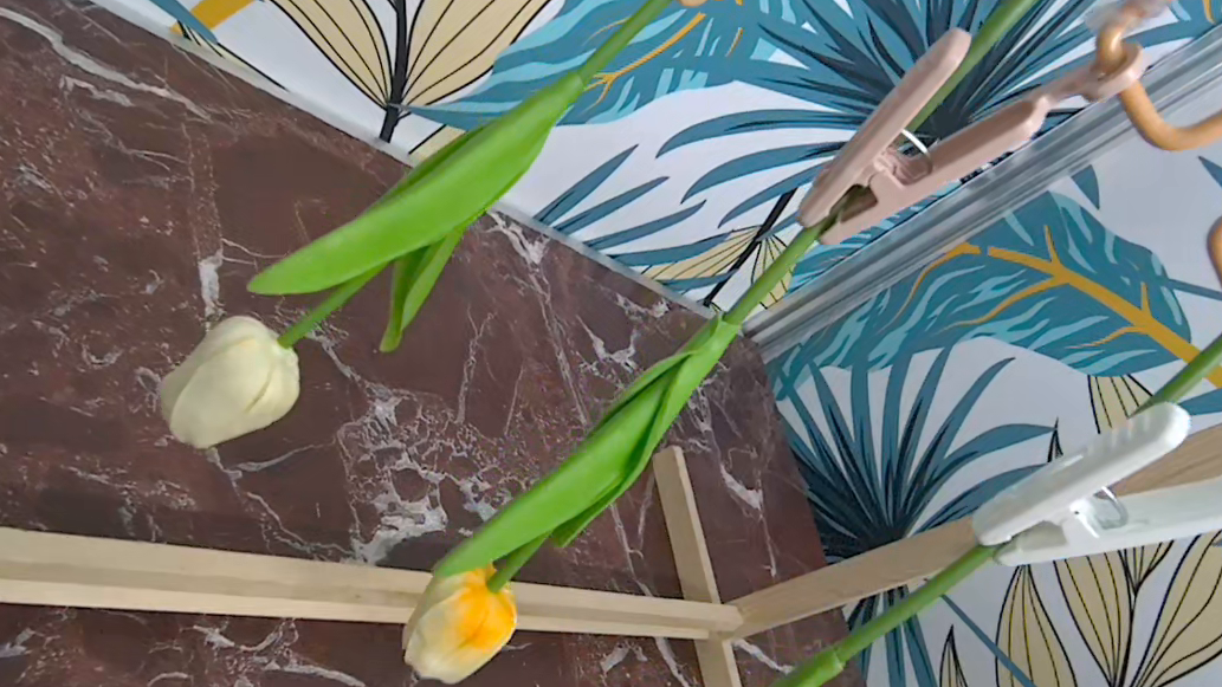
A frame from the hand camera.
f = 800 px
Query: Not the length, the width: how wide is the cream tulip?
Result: about 33mm
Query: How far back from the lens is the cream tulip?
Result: about 256mm
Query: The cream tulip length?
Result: about 47mm
